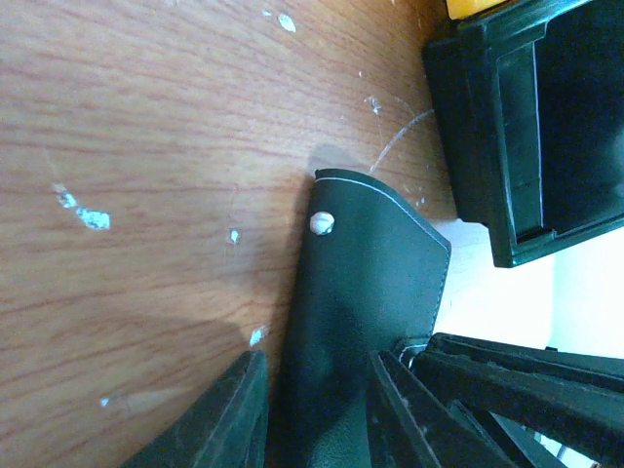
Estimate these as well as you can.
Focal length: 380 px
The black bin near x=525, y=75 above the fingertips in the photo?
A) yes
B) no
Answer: A)
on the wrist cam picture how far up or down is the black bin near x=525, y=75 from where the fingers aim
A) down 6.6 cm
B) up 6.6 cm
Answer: B)
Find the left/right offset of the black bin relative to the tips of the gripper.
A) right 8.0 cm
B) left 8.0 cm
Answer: A)
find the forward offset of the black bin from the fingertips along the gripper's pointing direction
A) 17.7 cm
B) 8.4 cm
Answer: B)
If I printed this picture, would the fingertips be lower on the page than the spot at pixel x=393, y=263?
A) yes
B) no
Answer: A)
